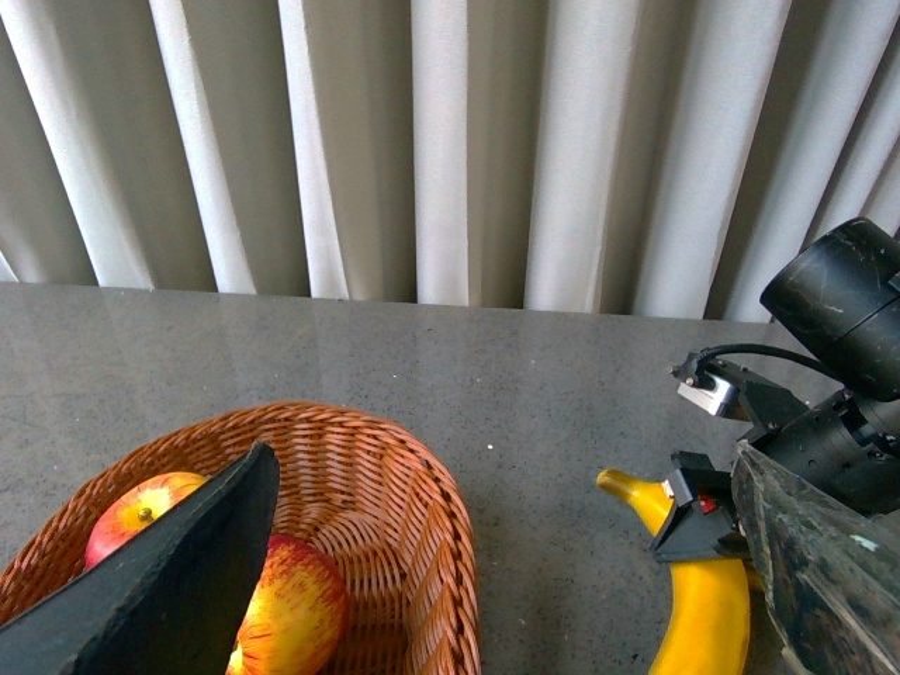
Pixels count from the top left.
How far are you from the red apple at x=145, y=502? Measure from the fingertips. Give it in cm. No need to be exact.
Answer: 29 centimetres.
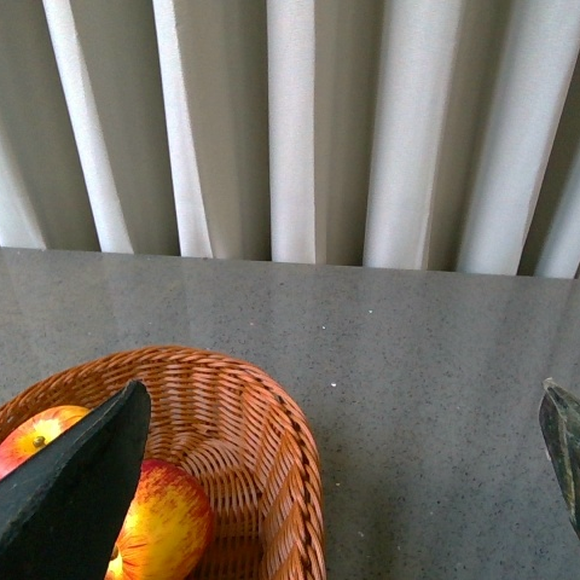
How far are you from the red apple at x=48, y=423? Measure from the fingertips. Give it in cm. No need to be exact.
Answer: 28 centimetres.
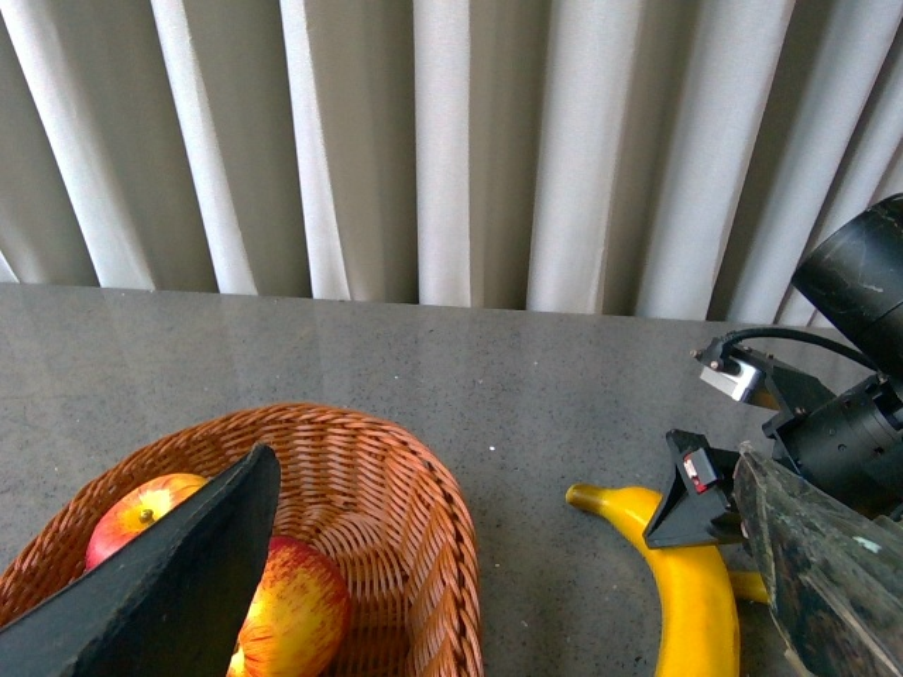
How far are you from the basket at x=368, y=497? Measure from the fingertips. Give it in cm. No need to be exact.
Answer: 30 centimetres.
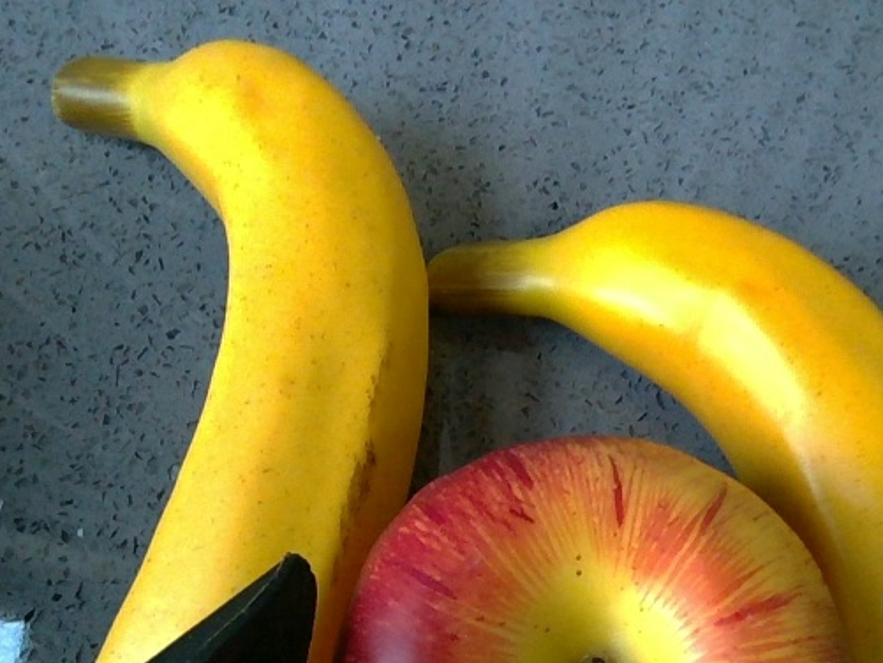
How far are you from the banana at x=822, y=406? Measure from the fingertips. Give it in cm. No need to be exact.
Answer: 6 centimetres.
